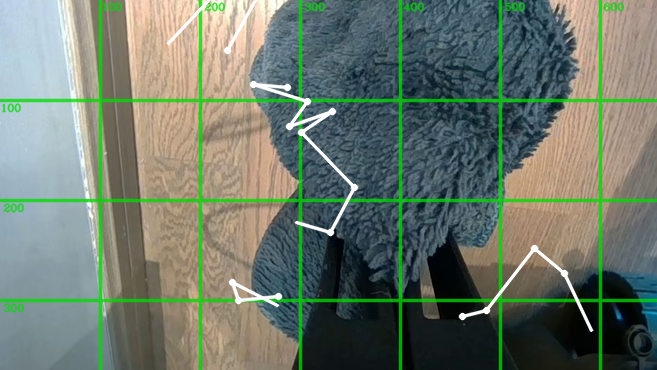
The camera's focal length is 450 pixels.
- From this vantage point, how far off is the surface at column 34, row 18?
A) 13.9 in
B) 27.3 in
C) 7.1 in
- A
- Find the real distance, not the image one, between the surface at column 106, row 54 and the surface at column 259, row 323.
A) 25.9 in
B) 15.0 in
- B
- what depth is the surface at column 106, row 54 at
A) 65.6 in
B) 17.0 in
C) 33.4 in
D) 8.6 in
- B
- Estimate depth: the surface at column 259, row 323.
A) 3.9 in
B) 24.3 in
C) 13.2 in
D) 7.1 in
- B
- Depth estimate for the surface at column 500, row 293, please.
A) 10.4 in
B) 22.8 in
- B
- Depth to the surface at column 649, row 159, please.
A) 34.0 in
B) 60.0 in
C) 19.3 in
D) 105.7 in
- C
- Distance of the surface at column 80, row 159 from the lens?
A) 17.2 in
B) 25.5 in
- A
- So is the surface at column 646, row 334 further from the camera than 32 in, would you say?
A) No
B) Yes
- A
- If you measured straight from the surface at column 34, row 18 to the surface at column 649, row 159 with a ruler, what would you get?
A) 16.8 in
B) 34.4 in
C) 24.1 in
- C
